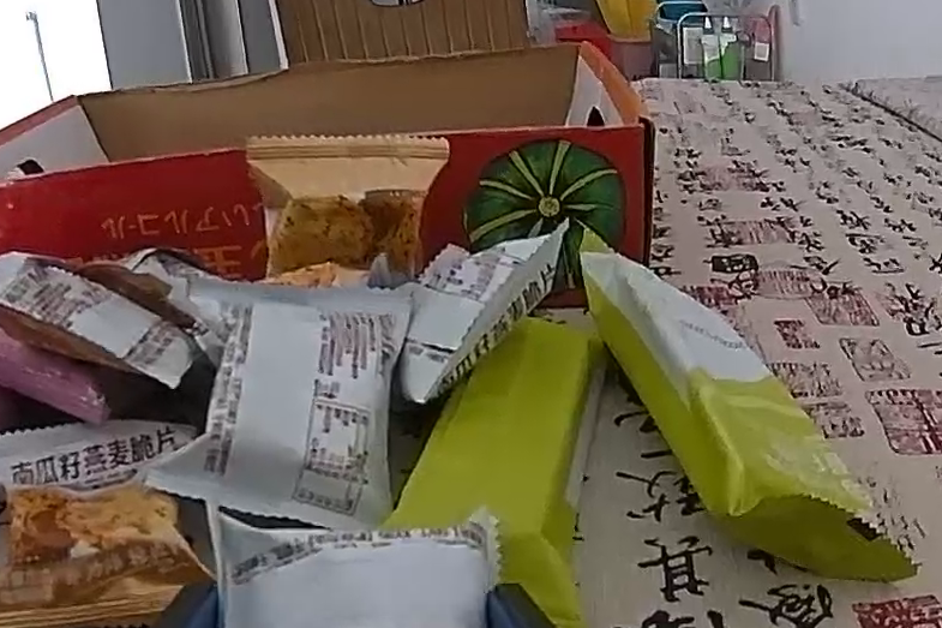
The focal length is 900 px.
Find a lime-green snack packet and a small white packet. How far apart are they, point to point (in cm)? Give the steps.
Lime-green snack packet: at (761, 467), depth: about 17.6 cm
Small white packet: at (468, 299), depth: about 24.2 cm
Difference in the image plane: about 6.9 cm
Depth difference = 24.2 - 17.6 = 6.6 cm
Straight-line distance = sqrt(difference in the image plane^2 + depth difference^2) = sqrt(6.9^2 + 6.6^2) = 9.5 cm
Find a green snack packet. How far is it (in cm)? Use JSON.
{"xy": [508, 440], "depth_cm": 21.7}
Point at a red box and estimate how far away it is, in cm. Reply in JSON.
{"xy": [142, 163], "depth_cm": 32.2}
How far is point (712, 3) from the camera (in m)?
2.15
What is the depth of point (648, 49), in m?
2.12
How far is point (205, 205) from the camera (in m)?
0.33
